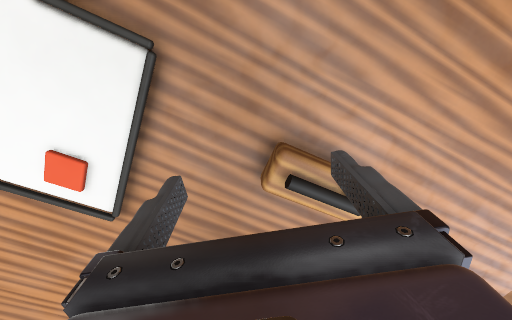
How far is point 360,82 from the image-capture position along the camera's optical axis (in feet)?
0.742

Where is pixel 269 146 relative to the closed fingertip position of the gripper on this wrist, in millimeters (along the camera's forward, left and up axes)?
(88, -15, 27)

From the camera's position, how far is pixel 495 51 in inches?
8.60

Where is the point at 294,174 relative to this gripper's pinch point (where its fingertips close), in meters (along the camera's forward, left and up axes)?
(0.065, -0.040, -0.004)

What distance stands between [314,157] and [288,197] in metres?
0.053

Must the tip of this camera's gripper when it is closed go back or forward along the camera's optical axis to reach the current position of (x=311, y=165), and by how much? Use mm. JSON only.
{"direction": "forward", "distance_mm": 62}

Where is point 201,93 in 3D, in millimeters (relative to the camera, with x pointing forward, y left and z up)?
(226, 57, 69)

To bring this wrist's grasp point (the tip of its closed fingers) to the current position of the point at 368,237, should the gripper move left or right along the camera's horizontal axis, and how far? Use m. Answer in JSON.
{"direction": "right", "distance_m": 0.034}

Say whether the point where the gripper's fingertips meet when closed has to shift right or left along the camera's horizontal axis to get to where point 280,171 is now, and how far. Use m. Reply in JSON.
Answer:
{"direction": "right", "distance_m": 0.025}

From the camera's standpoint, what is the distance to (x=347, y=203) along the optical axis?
229mm

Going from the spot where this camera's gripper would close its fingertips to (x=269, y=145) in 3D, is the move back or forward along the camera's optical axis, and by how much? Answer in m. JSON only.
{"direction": "forward", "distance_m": 0.088}

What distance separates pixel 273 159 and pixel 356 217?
4.82 inches

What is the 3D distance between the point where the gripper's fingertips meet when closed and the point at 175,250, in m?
0.096

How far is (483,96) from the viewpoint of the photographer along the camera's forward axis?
23.6cm

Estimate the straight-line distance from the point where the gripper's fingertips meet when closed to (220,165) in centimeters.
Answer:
10.6

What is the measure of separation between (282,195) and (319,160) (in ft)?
0.184

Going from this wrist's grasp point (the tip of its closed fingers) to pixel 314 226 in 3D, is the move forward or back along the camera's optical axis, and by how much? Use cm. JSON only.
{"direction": "back", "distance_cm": 8.9}

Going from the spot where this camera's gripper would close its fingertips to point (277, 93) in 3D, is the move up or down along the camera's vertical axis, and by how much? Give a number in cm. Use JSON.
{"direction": "up", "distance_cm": 8.1}

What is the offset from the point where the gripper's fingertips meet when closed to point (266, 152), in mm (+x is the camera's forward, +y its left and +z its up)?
(91, -12, 20)

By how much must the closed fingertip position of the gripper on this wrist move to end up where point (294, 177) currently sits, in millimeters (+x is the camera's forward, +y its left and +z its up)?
(56, -38, -6)
